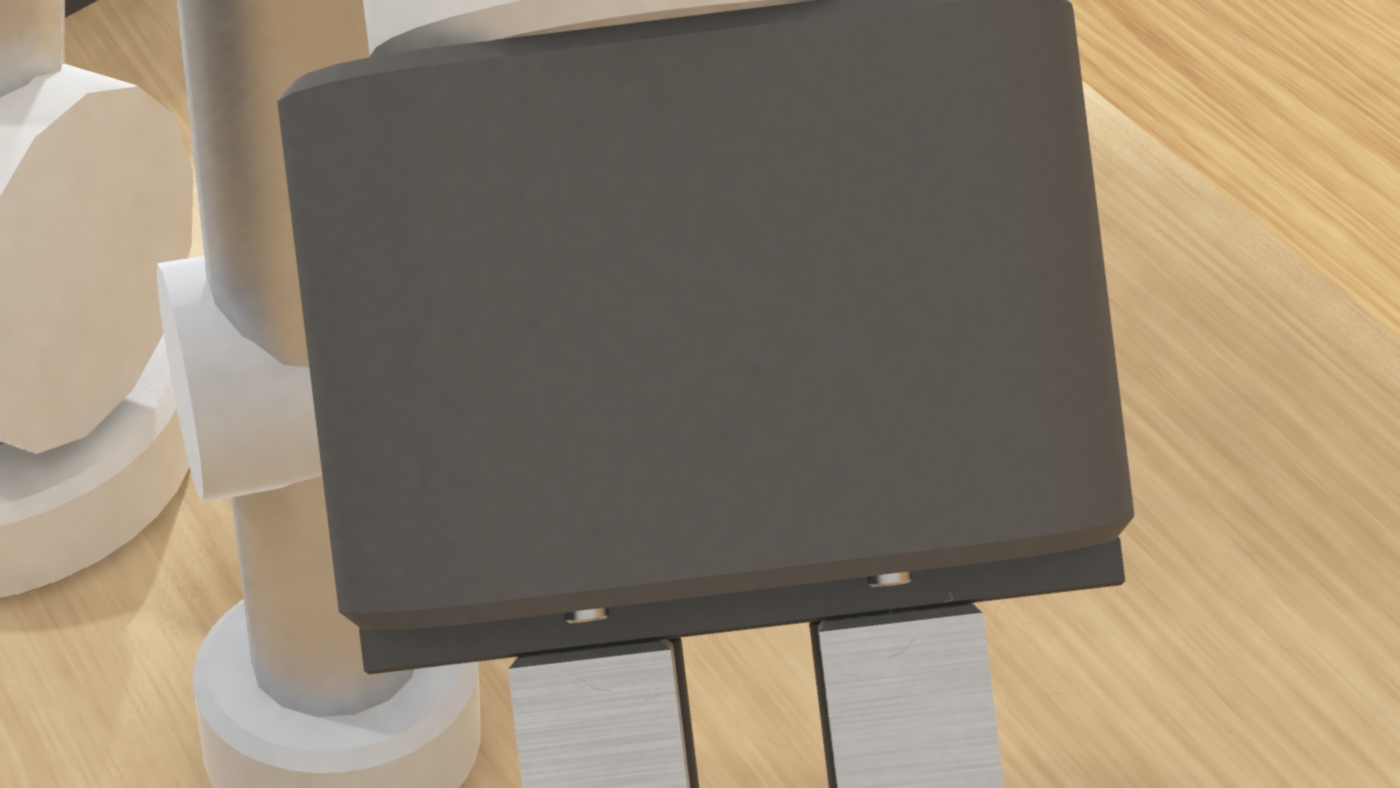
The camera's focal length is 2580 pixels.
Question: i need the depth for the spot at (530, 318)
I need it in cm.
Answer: I'd estimate 28.0 cm.

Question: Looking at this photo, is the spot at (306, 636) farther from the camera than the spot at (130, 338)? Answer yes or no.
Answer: No

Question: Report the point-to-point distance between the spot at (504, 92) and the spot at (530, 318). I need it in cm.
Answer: I get 2.5 cm.

